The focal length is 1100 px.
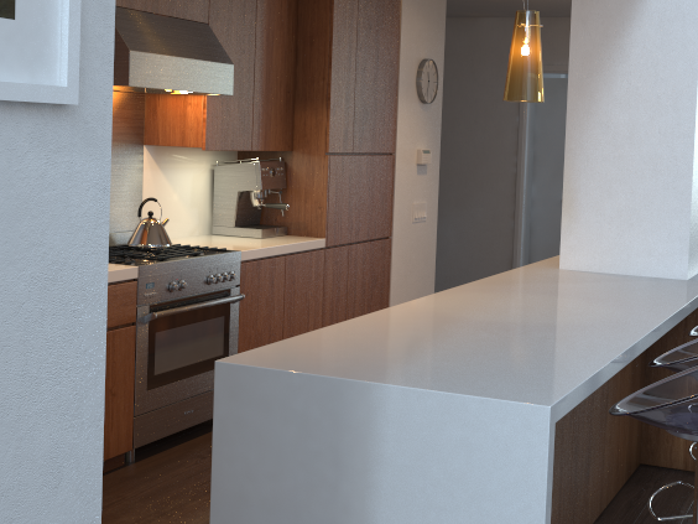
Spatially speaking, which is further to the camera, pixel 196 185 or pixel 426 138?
pixel 426 138

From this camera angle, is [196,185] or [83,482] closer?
[83,482]

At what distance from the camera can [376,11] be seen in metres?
6.59

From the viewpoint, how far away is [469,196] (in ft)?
31.1

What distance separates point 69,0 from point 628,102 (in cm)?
402

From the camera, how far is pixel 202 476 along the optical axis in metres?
4.73

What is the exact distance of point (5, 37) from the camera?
120 centimetres

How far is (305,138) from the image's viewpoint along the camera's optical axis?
625 centimetres

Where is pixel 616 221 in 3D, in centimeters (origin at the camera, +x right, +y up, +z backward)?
(124, 19, -501)

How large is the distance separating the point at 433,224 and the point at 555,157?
2671 millimetres

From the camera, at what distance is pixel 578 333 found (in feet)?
11.3

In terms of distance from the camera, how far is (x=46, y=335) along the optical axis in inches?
52.1

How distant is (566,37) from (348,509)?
6.93m

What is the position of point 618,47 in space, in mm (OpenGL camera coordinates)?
(1238, 985, -4932)

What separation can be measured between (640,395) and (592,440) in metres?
1.30

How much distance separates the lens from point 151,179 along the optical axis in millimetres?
5758

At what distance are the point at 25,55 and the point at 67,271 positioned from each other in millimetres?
266

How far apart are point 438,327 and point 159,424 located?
195cm

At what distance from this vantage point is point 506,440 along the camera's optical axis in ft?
8.37

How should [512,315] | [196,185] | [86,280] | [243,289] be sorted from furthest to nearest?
[196,185], [243,289], [512,315], [86,280]

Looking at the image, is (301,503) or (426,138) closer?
(301,503)

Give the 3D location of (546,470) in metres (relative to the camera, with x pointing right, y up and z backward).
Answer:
(0.45, -0.47, -2.51)

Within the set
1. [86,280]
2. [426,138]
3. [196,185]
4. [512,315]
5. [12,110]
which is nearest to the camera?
[12,110]
